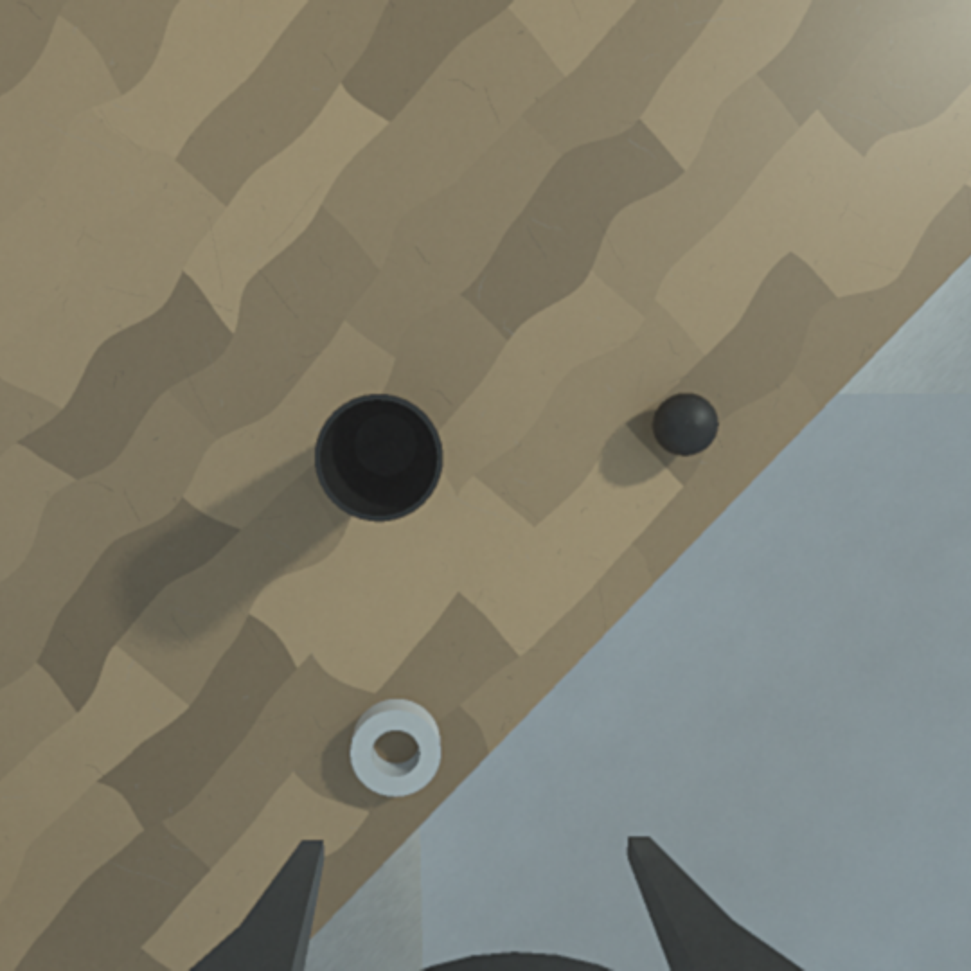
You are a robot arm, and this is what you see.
- tool-frame move to the ball at (x=685, y=425): Right: 5.8 in / up: 2.5 in / forward: 13.2 in
- required vertical fingertip shift to the cup at (x=378, y=457), wrist frame: Up: 1.6 in
- the roll of tape at (x=387, y=772) along-axis offset from the gripper tips: 13.9 in
- the roll of tape at (x=387, y=772) left or right of hand: Left
